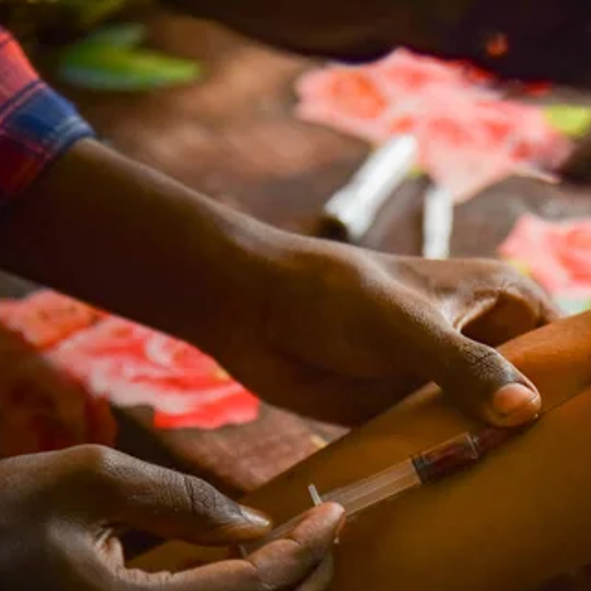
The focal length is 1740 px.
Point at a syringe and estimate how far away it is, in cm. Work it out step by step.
Location: (404, 475)
Edges: (242, 549), (521, 428)
Span in the image = sqrt((521 - 242)**2 + (549 - 428)**2) = 304 px
Physical span ~ 9.8 cm
Distance from the camera = focal length * physical span / span in the image = 1740 * 9.8 / 304 = 56.1 cm
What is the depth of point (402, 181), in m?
0.77
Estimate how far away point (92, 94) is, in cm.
83.3
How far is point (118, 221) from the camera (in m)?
0.65
